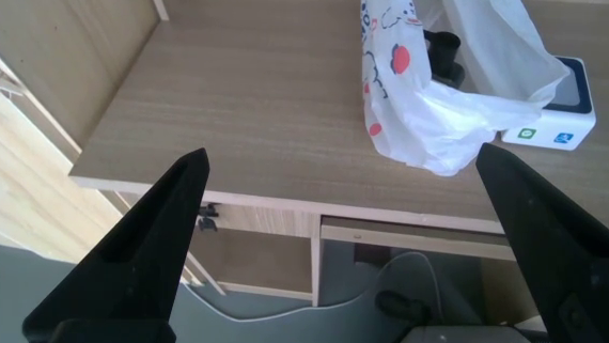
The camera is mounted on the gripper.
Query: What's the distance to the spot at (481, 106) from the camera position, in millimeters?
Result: Looks like 313 mm.
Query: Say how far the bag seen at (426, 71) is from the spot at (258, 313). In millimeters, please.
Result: About 896 mm apart.
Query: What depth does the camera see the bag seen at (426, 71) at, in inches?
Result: Roughly 12.4 in from the viewpoint.
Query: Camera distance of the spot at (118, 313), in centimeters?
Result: 7.5 cm or so.
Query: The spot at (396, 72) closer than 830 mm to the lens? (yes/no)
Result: Yes
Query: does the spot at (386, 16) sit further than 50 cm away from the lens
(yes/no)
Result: No
